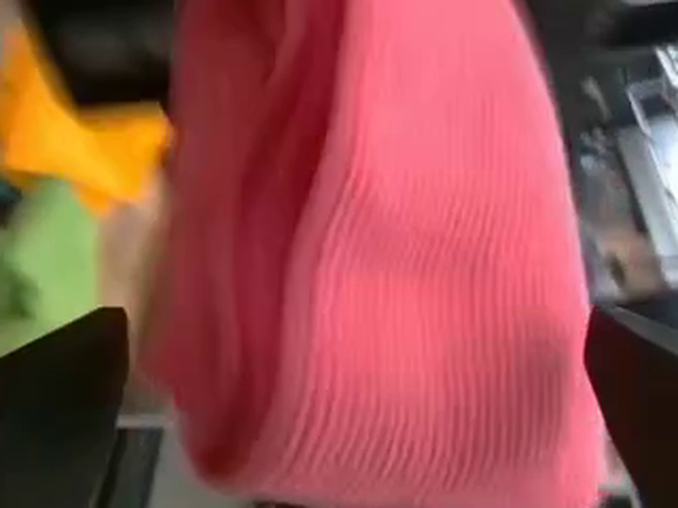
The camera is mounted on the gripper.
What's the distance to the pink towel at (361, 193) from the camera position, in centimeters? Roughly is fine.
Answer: Around 10 cm
